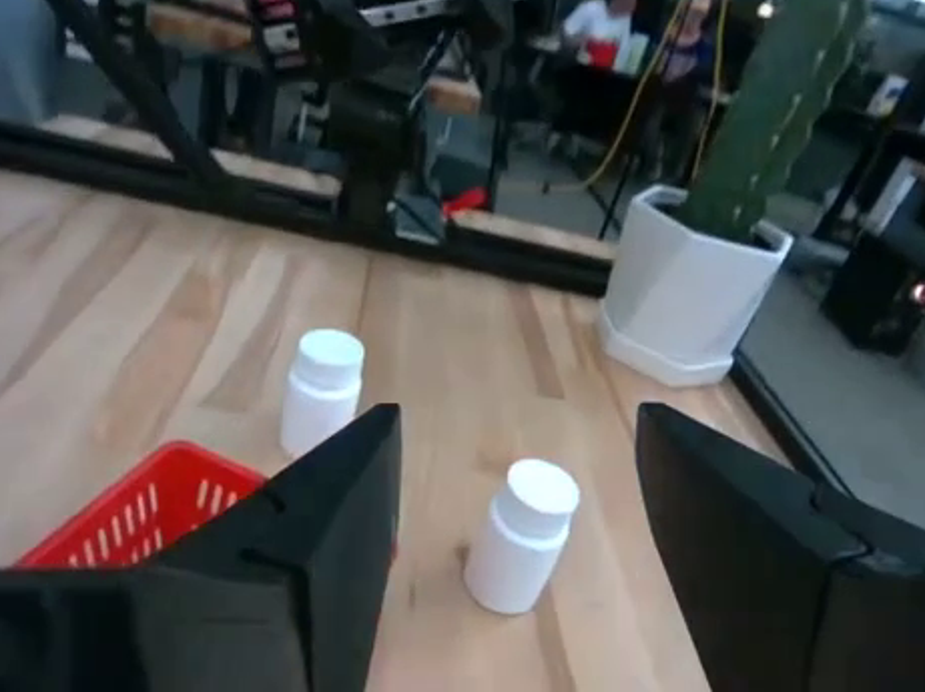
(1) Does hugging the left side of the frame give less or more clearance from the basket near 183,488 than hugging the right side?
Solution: less
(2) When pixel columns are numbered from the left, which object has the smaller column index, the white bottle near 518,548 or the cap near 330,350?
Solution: the cap
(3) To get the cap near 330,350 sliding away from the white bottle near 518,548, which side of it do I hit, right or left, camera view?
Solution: right
